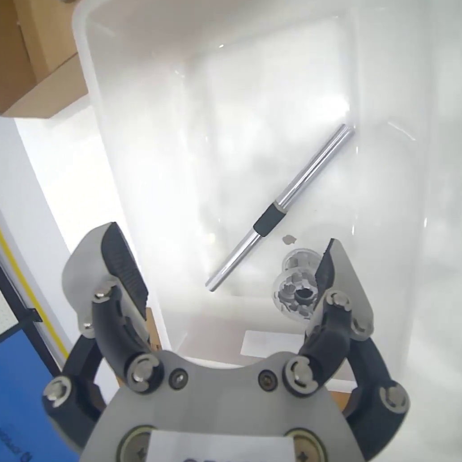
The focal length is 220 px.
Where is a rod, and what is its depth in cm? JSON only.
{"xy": [284, 203], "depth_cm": 19.8}
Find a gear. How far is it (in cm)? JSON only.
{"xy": [298, 294], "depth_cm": 18.8}
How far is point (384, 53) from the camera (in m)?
0.149
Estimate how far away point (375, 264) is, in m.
0.207
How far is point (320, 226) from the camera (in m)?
0.210
